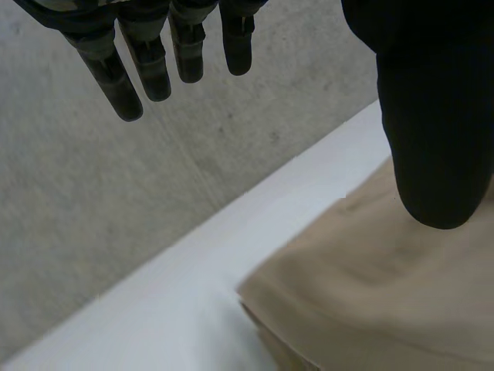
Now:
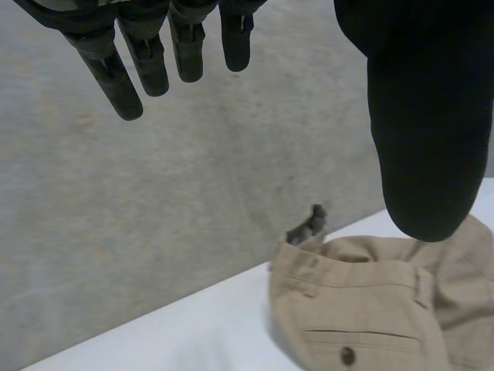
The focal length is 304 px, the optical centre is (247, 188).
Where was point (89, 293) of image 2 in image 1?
[43, 280]
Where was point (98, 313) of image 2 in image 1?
[60, 297]
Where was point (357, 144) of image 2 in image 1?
[292, 68]
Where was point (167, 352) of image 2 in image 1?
[131, 311]
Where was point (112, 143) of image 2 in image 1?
[21, 116]
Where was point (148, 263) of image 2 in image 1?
[100, 235]
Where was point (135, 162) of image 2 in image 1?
[55, 132]
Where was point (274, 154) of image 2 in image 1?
[207, 95]
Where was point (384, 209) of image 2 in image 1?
[334, 130]
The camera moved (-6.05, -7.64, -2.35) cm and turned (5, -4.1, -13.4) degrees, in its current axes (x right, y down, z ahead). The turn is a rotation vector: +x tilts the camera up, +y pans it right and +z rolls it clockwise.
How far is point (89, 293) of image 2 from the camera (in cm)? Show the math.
Match in image 1: (43, 280)
Lens distortion: small
Corrected for the turn = (43, 280) rotated by (-5, 4.1, 13.4) degrees = (51, 258)
Disparity in x = 51 − 89 = -38 px
Pixels from centre = 51 − 247 = -196 px
Depth = (focal length × move right − pixels from centre × move ahead) / disparity = (304 × (-6.05) − (-196) × (-2.35)) / (-38) = (-1839.2 − 460.6) / (-38) = -2299.8 / (-38) = 60.5 cm
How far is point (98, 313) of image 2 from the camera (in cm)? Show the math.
Match in image 1: (60, 297)
Lens distortion: small
Corrected for the turn = (60, 297) rotated by (-5, 4.1, 13.4) degrees = (61, 278)
Disparity in x = 61 − 98 = -37 px
Pixels from centre = 61 − 247 = -186 px
Depth = (focal length × move right − pixels from centre × move ahead) / disparity = (304 × (-6.05) − (-186) × (-2.35)) / (-37) = (-1839.2 − 437.1) / (-37) = -2276.3 / (-37) = 61.5 cm
